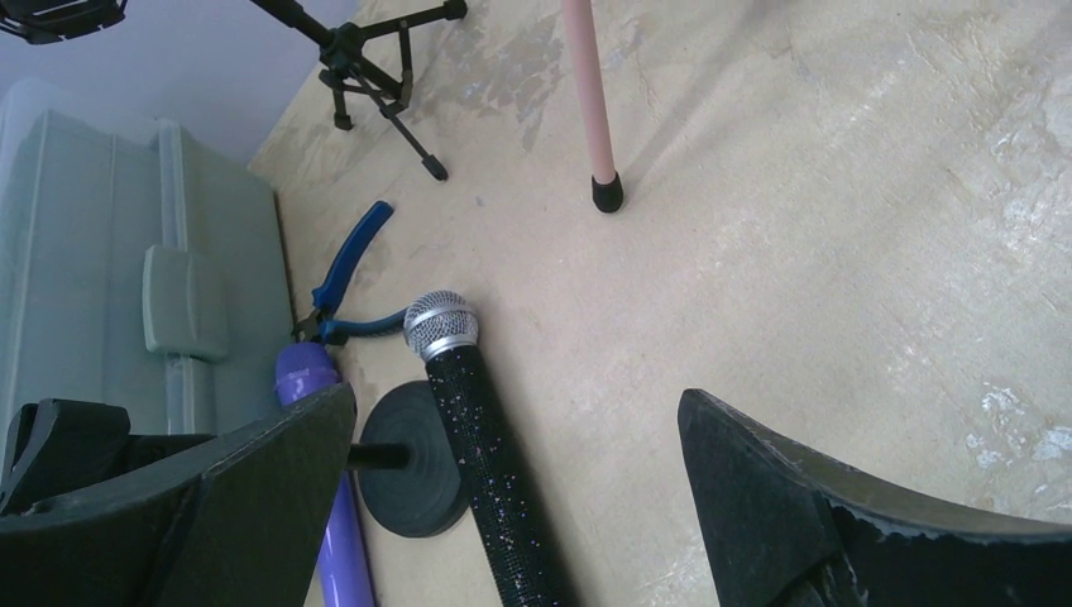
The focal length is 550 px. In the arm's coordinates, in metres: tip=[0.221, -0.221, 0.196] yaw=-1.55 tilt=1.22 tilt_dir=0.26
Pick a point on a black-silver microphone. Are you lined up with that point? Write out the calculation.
Black-silver microphone: at (440, 316)
Going straight down, the gripper lands at: (711, 438)
Offset right in the image ≈ -0.156 m
Offset up in the image ≈ 0.080 m
Image right, in the arm's axes = (cos(yaw), sin(yaw)) = (cos(-1.55), sin(-1.55)) = (0.021, -1.000)
Image up, in the arm's axes = (-sin(yaw), cos(yaw)) = (1.000, 0.021)
Move = offset right × image right + offset up × image up = -0.156 × (0.021, -1.000) + 0.080 × (1.000, 0.021) = (0.077, 0.158) m
Goal = tip + move = (0.221, -0.221) + (0.077, 0.158) = (0.298, -0.063) m
Distance to move = √(0.077² + 0.158²) = 0.176 m
Lined up (within 0.02 m)? 0.176 ≥ 0.02, so no
